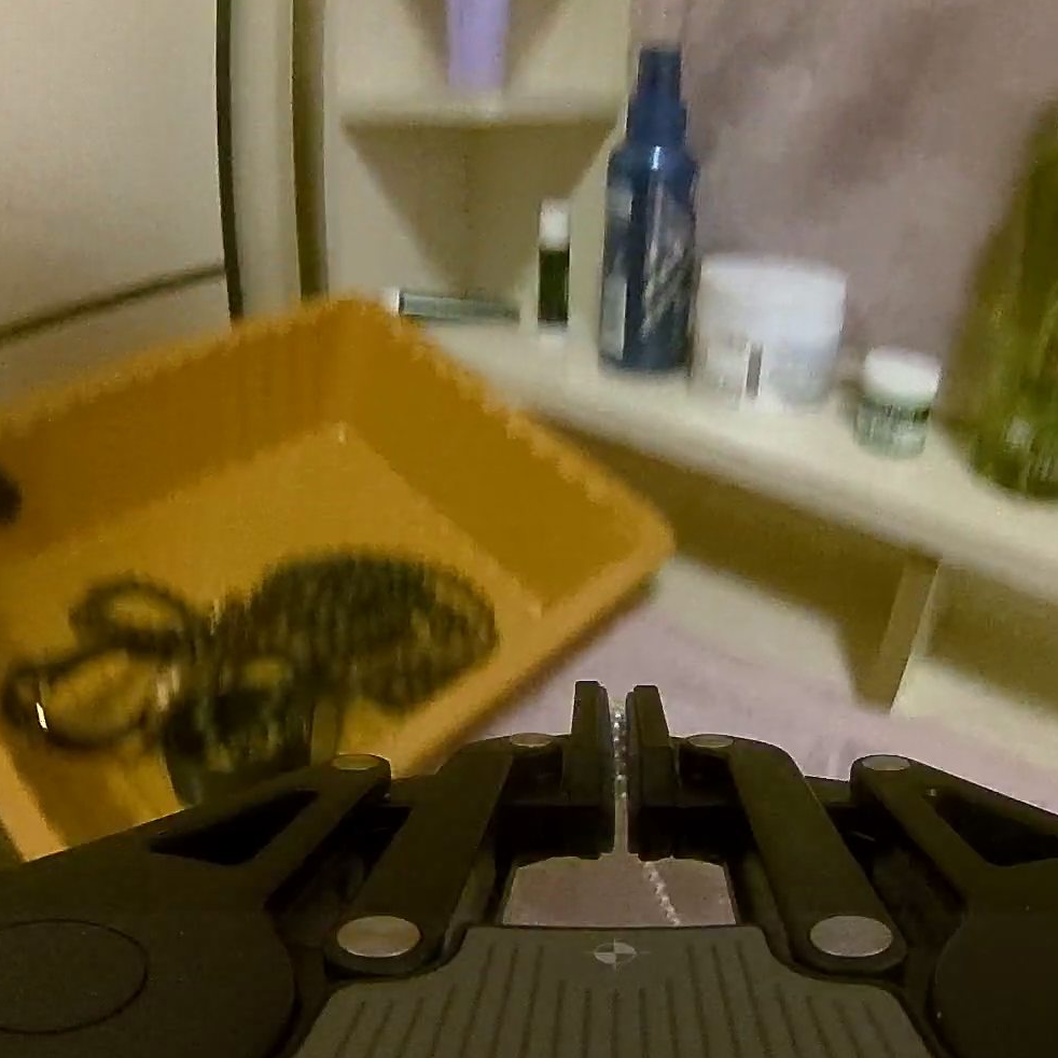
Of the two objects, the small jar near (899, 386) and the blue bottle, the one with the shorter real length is the small jar.
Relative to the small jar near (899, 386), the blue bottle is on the left in the image.
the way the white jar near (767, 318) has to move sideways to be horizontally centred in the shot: left.
